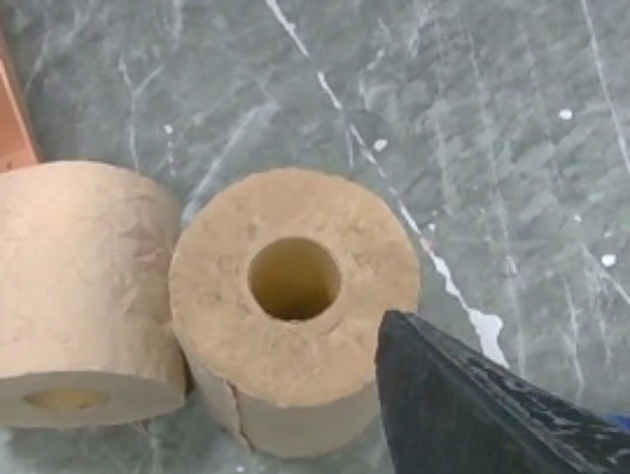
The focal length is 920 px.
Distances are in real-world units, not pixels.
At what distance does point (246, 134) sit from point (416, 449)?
0.444 meters

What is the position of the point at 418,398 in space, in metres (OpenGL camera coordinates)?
(0.014, -0.022, -0.131)

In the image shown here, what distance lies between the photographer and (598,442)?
3.78 inches

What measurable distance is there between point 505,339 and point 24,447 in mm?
265

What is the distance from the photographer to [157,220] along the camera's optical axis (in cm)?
44.8

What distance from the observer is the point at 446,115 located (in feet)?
1.874

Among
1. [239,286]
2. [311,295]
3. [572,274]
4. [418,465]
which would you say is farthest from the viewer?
[572,274]

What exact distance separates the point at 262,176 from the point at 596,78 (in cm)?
25.8

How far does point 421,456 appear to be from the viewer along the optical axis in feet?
0.425

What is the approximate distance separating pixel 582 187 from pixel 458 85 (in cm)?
9.6

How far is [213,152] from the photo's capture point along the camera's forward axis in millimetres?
555

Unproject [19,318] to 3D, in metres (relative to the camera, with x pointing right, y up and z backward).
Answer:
(-0.133, -0.037, -0.398)

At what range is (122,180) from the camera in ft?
1.444

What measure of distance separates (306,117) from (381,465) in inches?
8.35

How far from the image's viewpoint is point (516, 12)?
23.80 inches

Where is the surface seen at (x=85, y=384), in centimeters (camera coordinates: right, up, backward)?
(-10.4, -6.7, -40.6)

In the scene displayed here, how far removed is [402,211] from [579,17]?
0.590ft

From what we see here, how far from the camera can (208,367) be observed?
0.392 meters

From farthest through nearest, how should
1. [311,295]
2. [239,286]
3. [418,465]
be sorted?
[311,295] → [239,286] → [418,465]

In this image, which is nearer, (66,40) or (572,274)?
(572,274)

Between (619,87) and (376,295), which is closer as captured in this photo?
(376,295)

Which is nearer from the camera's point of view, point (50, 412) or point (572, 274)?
point (50, 412)

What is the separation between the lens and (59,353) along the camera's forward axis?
38.9 cm
